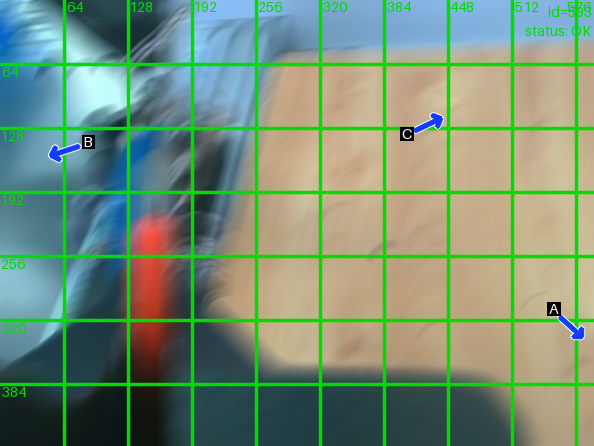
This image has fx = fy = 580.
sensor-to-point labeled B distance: 61.0 cm
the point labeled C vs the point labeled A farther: The point labeled C
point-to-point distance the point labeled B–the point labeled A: 51.6 cm
